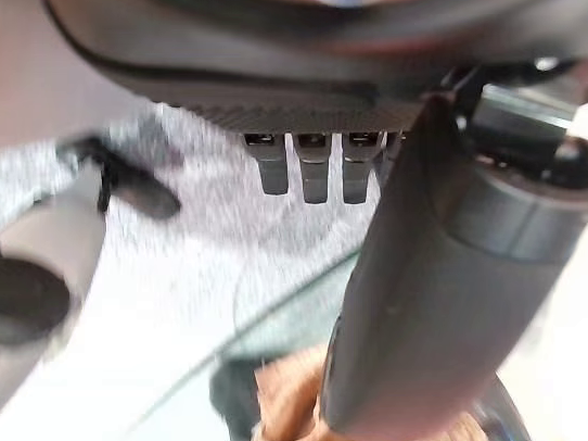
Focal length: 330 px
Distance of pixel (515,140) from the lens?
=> 5.2 centimetres
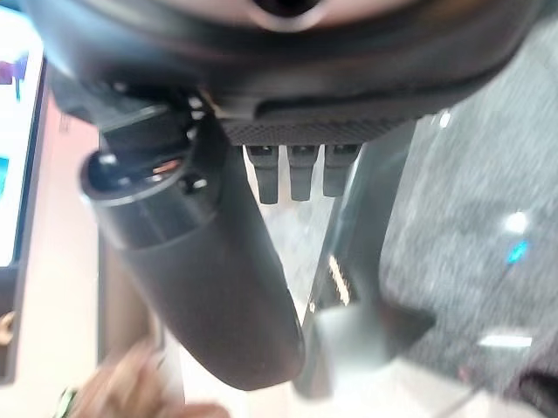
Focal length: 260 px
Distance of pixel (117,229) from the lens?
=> 5.9 centimetres
